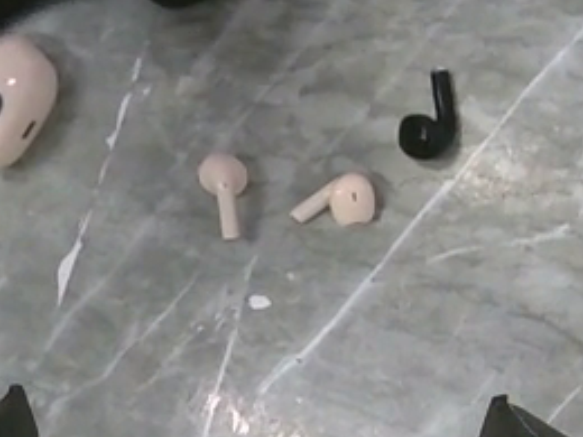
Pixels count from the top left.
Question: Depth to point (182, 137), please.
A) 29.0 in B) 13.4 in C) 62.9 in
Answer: B

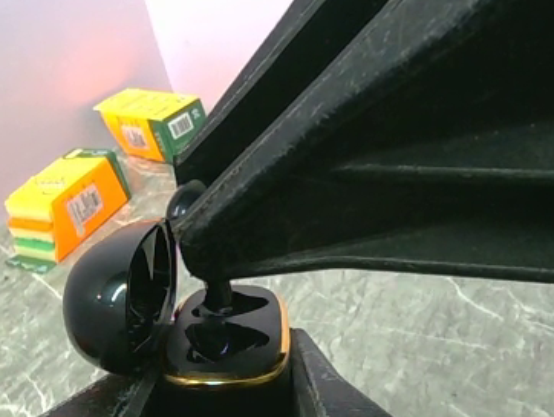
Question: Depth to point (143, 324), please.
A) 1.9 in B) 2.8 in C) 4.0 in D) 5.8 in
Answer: C

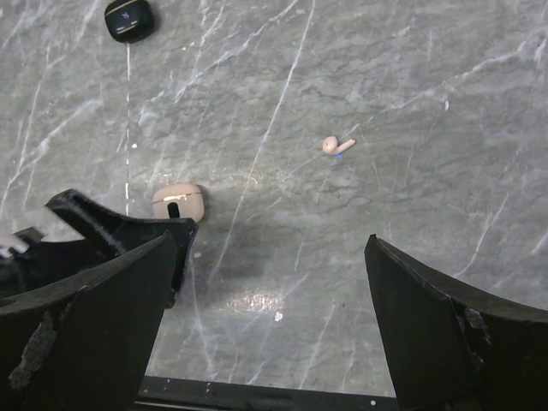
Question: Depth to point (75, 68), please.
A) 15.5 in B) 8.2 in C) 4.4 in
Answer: A

